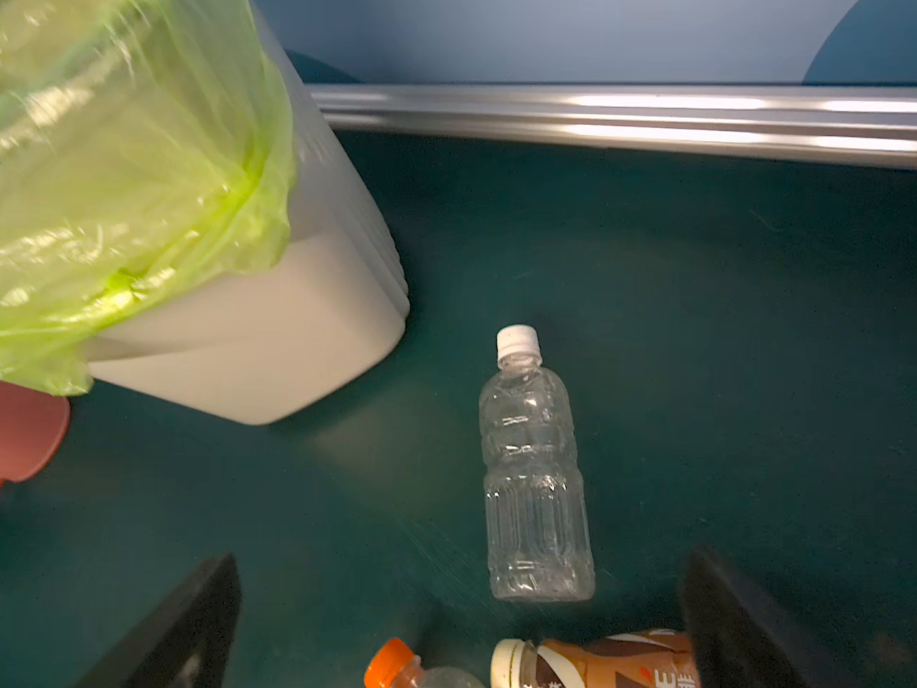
Query: how wide the white-capped bottle at pixel (x=533, y=485) is?
Result: 0.055 m.
Query: Where along the depth axis is the white-capped bottle at pixel (x=533, y=485), counting from the camera?
Result: 0.282 m.
